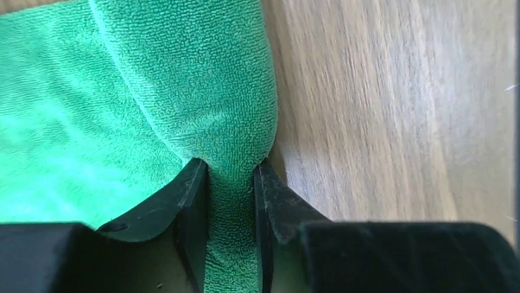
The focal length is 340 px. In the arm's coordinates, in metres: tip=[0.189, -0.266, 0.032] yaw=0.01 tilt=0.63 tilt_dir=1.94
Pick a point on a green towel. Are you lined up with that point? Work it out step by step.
Green towel: at (98, 91)
Spot straight below the gripper: (232, 160)
Offset right in the image ≈ -0.068 m
Offset up in the image ≈ 0.027 m
Image right, in the arm's axes = (cos(yaw), sin(yaw)) = (cos(0.01), sin(0.01)) = (1.000, 0.010)
Image up, in the arm's axes = (-sin(yaw), cos(yaw)) = (-0.010, 1.000)
Move = offset right * image right + offset up * image up = -0.068 * (1.000, 0.010) + 0.027 * (-0.010, 1.000) = (-0.068, 0.026) m
Target = tip + move = (0.189, -0.266) + (-0.068, 0.026) = (0.121, -0.240) m
Length of the move = sqrt((-0.068)^2 + 0.026^2) = 0.073 m
Lined up (within 0.02 m)? 0.073 >= 0.02, so no
